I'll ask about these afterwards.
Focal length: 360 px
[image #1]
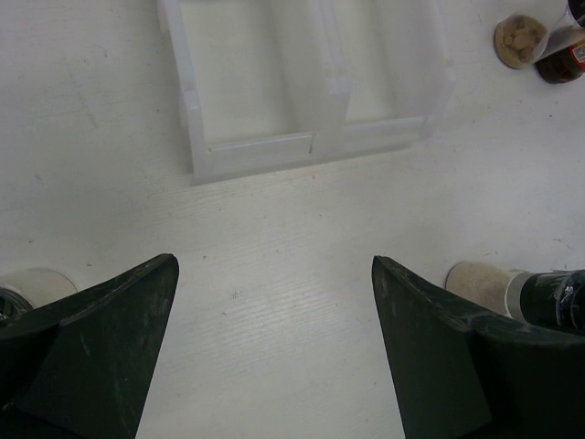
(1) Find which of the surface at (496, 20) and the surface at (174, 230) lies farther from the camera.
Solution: The surface at (496, 20)
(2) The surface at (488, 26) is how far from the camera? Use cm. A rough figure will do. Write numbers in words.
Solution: Forty-four centimetres
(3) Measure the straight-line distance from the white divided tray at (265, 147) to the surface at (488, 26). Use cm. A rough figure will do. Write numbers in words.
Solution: Thirty-five centimetres
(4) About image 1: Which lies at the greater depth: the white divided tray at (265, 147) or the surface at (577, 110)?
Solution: The surface at (577, 110)
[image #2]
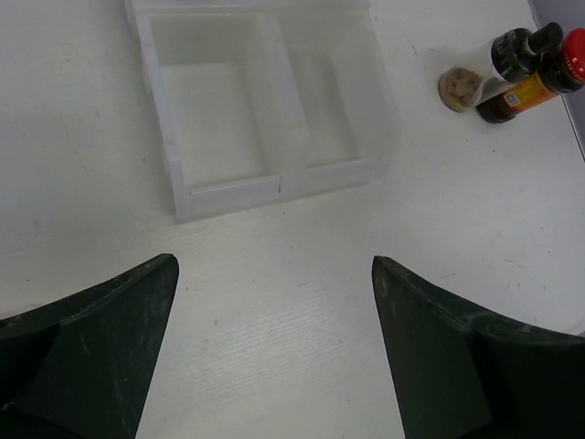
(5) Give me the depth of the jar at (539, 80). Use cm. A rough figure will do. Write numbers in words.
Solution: Forty-four centimetres
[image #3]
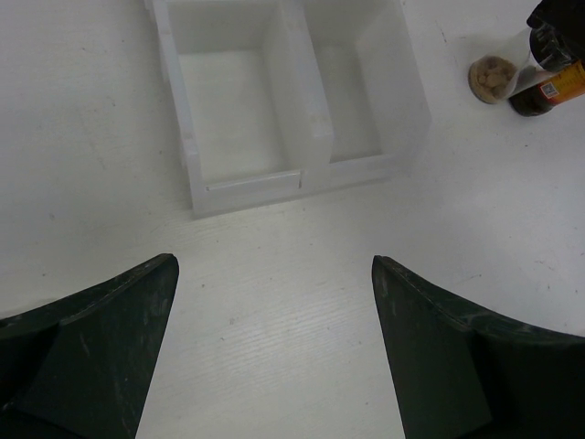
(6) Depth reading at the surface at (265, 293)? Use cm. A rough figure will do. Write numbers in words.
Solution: Thirty-seven centimetres
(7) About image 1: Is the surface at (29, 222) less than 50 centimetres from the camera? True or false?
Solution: True
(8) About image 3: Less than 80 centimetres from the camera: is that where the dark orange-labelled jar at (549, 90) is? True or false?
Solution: True
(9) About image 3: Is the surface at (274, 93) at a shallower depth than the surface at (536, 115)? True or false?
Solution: True
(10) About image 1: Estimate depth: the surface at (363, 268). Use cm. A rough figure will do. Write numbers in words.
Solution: Thirty-seven centimetres
